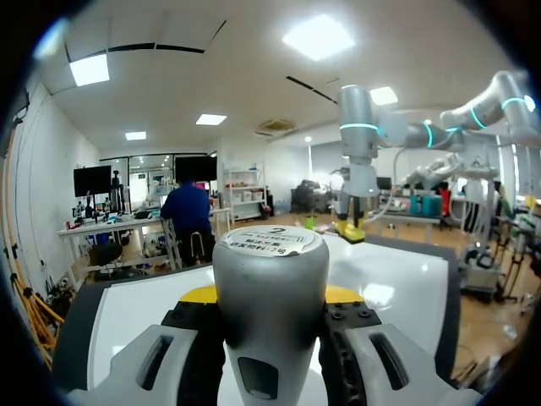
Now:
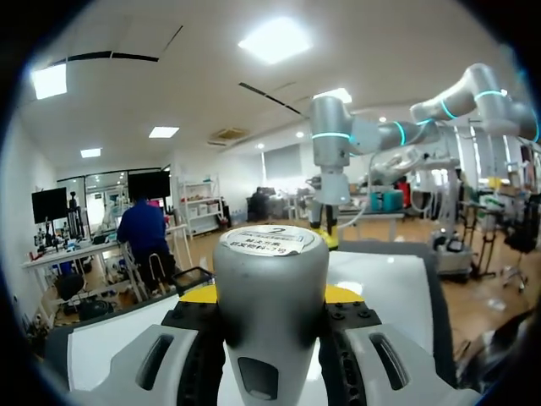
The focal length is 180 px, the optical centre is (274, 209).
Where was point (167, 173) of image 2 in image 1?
[214, 159]
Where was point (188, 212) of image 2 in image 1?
[232, 198]
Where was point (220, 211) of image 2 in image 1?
[263, 200]
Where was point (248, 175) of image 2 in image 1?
[294, 167]
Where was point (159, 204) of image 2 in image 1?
[204, 187]
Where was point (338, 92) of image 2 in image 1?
[382, 90]
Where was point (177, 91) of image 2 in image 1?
[224, 82]
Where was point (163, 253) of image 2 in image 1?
[205, 232]
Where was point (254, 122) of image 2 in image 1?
[301, 115]
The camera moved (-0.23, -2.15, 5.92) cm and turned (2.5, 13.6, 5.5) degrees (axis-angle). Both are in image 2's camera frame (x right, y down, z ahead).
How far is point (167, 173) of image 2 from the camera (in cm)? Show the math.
Same point in image 1: (214, 159)
Lens distortion: too large to triangulate
Depth by eye ≈ 209.5 cm
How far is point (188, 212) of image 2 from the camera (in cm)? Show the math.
Same point in image 1: (232, 198)
Lens distortion: too large to triangulate
Depth by eye ≈ 441.9 cm
